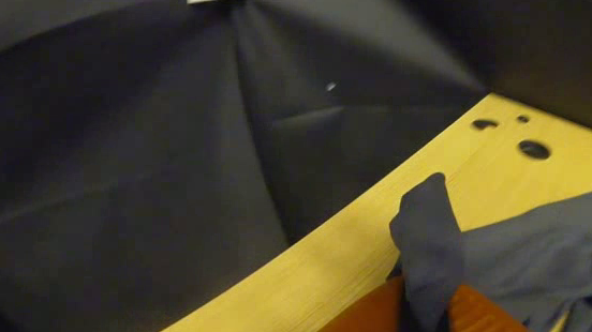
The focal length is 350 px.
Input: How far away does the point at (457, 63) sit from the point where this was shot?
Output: 544 millimetres
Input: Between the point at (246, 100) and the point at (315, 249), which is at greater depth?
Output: The point at (246, 100)
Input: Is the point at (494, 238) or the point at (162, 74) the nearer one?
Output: The point at (494, 238)
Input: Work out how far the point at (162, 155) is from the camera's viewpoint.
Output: 597 millimetres
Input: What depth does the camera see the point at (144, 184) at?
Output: 601 millimetres
